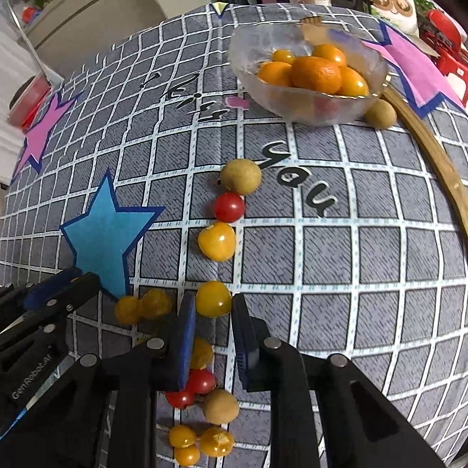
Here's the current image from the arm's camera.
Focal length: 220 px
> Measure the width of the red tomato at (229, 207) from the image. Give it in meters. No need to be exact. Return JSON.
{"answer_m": 0.02}
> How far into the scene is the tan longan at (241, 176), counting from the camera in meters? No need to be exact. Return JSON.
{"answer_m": 0.13}
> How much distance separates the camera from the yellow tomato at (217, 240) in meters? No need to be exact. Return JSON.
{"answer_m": 0.13}
